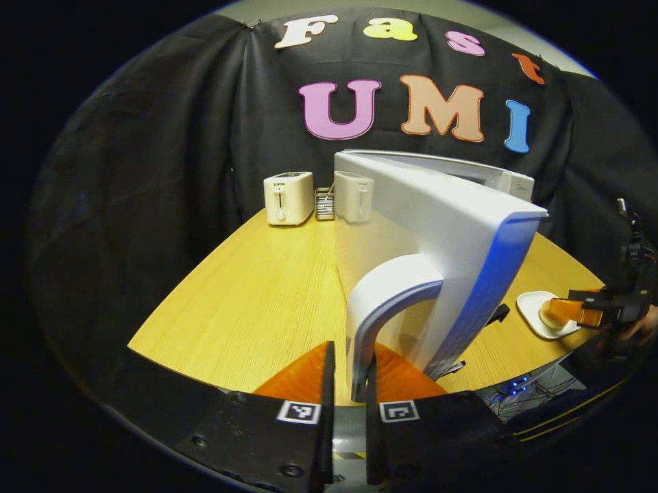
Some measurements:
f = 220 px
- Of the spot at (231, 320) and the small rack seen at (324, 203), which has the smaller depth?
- the spot at (231, 320)
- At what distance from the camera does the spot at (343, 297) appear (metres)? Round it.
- That's 0.33 m.
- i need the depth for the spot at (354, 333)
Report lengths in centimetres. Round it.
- The camera is 10 cm from the spot at (354, 333).
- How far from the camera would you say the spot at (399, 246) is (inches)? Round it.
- Approximately 5 in.
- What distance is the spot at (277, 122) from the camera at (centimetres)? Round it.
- 69 cm, roughly.
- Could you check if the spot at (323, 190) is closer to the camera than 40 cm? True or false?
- false
